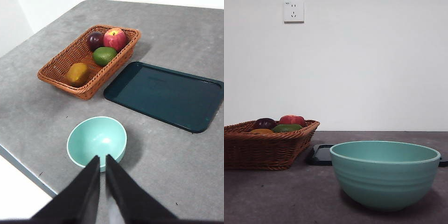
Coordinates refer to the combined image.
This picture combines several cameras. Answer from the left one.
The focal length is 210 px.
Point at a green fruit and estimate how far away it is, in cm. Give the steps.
Pixel: (104, 55)
Edge pixels: (95, 62), (110, 48)
Span in the image = sqrt((110 - 95)^2 + (62 - 48)^2) = 21 px
Real span ≈ 6.2 cm
Depth = focal length * real span / span in the image = 210 * 6.2 / 21 = 62.0 cm
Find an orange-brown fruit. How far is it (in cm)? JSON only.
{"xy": [77, 73], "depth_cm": 57.6}
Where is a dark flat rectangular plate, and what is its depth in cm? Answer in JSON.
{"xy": [166, 95], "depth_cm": 51.4}
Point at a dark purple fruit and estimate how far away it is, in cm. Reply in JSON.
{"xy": [95, 40], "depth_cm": 64.7}
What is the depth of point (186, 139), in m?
0.43
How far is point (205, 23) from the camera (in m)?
0.69
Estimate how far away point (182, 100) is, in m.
0.49
